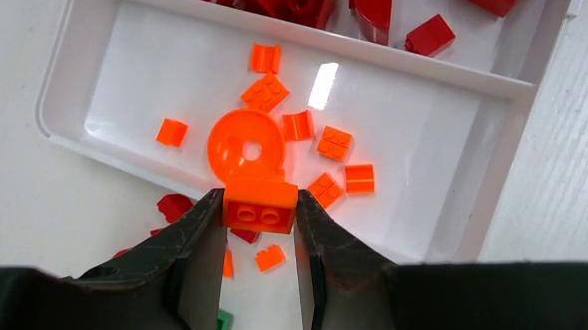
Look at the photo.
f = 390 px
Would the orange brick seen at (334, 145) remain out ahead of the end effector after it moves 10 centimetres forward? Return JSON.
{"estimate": false}
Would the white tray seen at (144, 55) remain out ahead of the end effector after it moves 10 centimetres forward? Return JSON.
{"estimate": true}
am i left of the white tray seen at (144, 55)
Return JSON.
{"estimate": false}
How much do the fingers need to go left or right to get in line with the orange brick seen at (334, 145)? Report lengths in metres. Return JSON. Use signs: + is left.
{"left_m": -0.040}
